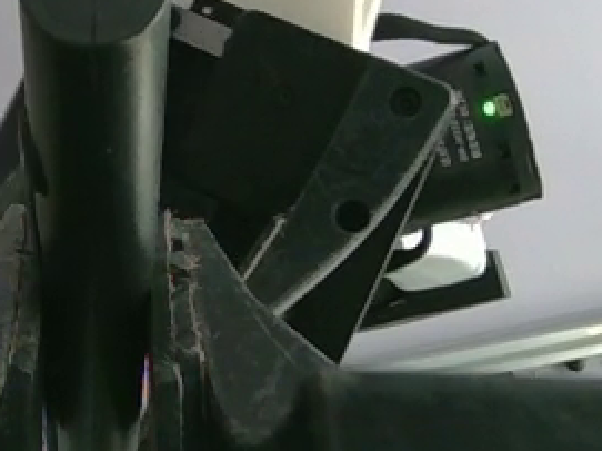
Input: Depth-wise, the spot at pixel (232,367) or the spot at pixel (494,398): which comes first?
Output: the spot at pixel (494,398)
Input: what depth is the spot at pixel (178,169) at
Output: about 25.3 cm
Input: How much distance separates the camera from the spot at pixel (516,218)?
Output: about 91.6 cm
